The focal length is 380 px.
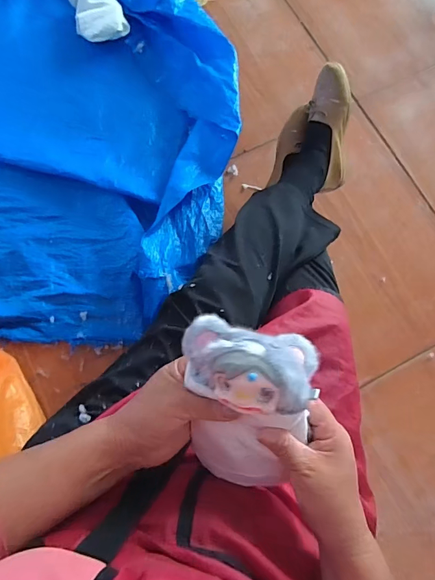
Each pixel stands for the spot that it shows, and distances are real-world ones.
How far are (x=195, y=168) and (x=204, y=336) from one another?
59.1 centimetres

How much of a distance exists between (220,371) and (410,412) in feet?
2.101

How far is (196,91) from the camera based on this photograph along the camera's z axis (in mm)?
863

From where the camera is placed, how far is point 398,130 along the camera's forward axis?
92.2 cm

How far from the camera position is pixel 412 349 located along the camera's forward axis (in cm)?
83.2

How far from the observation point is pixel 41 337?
800 mm

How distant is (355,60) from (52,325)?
37.95 inches

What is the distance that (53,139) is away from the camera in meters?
0.914

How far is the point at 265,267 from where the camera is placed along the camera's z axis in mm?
594

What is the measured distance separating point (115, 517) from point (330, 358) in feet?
0.998

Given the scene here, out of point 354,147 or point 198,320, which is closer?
point 198,320

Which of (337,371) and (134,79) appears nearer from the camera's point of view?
(337,371)

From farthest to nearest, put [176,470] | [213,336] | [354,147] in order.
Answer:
1. [354,147]
2. [176,470]
3. [213,336]

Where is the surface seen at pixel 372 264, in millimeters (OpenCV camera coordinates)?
(356, -60, 884)

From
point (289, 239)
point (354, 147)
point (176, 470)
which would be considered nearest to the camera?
point (176, 470)

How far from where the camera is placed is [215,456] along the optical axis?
0.392m

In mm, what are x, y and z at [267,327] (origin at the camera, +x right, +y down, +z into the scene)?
(66, 48, 503)

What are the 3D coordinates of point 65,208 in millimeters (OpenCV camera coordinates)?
(-349, -188, 877)

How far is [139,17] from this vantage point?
0.976 meters

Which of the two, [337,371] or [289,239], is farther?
[289,239]

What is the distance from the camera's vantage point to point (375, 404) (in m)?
0.799

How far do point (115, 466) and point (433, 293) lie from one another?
30.97 inches

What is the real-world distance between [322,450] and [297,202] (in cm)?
45.8
